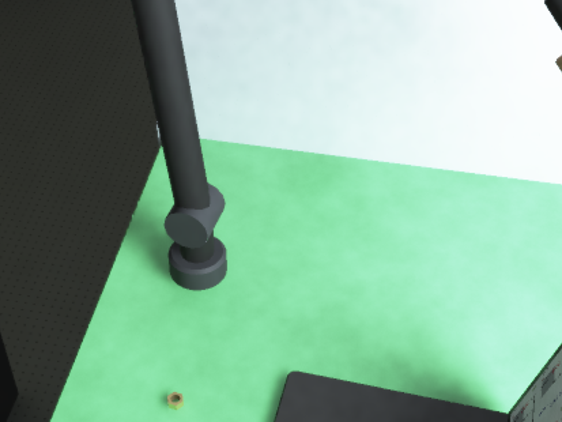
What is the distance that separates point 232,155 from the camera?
1.313 metres

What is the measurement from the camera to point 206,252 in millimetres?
1110

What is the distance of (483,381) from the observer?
1.043 metres

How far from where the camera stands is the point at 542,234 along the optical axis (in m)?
1.214

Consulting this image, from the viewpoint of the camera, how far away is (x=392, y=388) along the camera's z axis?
40.69 inches

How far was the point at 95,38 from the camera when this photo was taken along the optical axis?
2.792 meters
